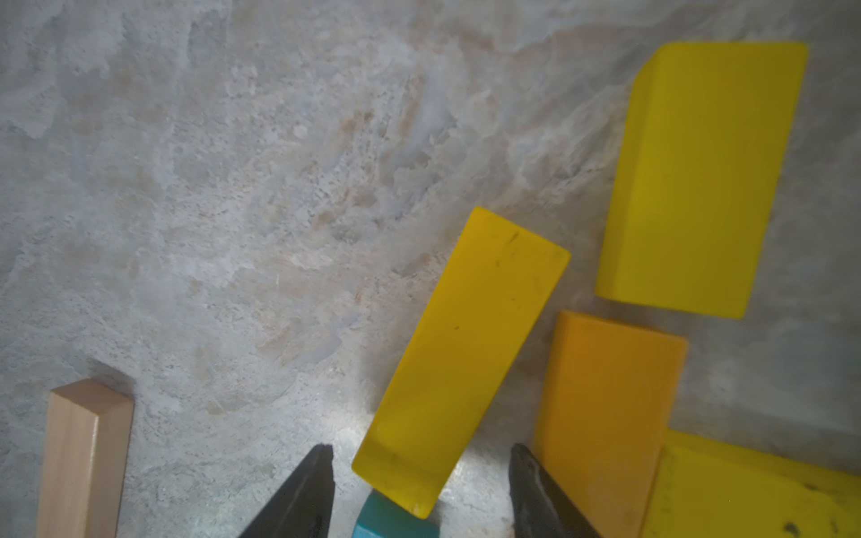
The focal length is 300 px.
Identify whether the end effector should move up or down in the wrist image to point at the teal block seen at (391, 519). down
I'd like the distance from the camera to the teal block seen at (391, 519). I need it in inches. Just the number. 4
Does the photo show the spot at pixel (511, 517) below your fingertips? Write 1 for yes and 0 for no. 1
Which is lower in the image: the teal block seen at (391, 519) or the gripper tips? the teal block seen at (391, 519)
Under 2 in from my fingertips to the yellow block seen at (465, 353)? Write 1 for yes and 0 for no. 1
